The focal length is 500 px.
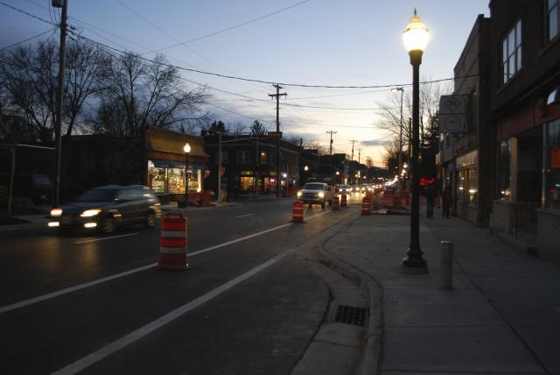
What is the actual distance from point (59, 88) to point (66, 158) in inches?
664

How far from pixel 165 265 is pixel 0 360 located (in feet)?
16.4

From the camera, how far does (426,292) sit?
25.3 ft

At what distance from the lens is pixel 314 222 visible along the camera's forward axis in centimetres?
2230

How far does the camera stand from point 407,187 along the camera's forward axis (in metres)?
57.2

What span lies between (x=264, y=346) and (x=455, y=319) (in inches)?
93.1

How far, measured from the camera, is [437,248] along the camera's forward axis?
13055mm

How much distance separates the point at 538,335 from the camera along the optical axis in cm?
536

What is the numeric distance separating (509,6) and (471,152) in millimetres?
8823

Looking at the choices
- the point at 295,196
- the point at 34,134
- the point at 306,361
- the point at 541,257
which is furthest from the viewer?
the point at 295,196

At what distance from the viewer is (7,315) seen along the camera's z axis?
21.2 feet

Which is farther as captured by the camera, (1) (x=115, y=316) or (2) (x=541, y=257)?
(2) (x=541, y=257)

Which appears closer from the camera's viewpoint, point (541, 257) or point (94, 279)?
point (94, 279)

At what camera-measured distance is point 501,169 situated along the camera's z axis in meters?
16.5

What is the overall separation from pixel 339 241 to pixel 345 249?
173 centimetres

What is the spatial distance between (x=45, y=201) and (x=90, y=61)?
16.0 meters

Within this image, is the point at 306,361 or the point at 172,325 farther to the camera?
the point at 172,325

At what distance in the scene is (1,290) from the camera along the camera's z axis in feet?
25.8

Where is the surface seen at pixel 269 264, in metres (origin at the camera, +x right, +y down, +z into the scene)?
(-0.24, 1.69, 11.06)

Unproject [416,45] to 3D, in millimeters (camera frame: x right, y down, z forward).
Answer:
(2568, -2667, 9484)

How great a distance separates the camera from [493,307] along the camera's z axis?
6609mm

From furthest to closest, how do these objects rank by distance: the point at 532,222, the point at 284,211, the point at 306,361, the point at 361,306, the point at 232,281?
the point at 284,211, the point at 532,222, the point at 232,281, the point at 361,306, the point at 306,361

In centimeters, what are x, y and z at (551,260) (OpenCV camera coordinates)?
(560, 151, 1036)
